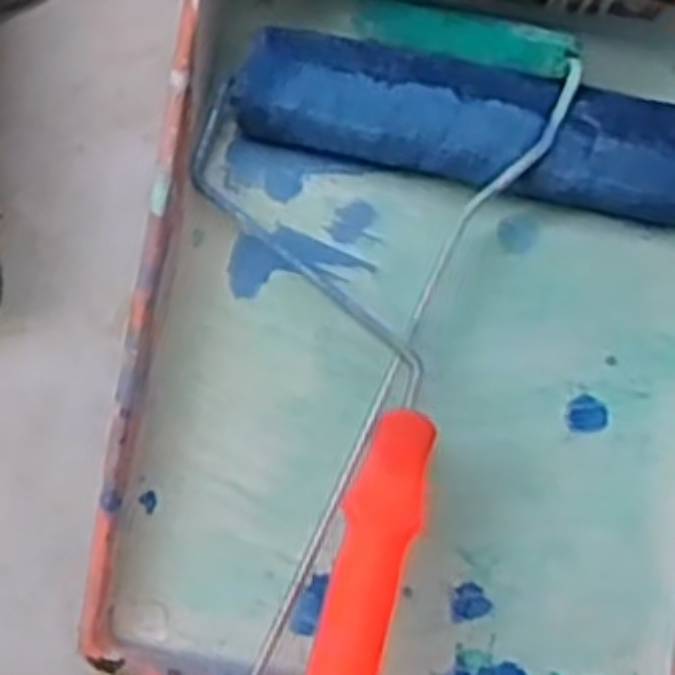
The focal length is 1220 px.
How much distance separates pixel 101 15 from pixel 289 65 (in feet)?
0.382

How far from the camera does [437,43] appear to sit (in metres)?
0.590

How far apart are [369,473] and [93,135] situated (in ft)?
0.758

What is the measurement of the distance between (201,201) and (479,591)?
22.6cm

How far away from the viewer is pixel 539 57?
57.4 centimetres

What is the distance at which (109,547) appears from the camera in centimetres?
55.8

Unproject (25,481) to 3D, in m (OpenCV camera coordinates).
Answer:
(-0.157, 0.072, 0.606)

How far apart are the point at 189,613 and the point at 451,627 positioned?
0.121m

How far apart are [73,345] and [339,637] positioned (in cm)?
20.7

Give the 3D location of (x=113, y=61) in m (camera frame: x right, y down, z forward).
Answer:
(-0.115, -0.142, 0.617)

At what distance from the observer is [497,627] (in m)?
0.577

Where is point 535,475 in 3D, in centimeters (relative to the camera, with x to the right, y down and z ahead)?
(9.1, 6.4, 58.5)

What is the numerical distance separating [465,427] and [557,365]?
52mm

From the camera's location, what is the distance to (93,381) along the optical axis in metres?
0.611

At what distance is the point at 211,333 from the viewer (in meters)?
0.587

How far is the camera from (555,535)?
583mm

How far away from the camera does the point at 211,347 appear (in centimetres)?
58.6

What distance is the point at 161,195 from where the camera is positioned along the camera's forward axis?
552 millimetres
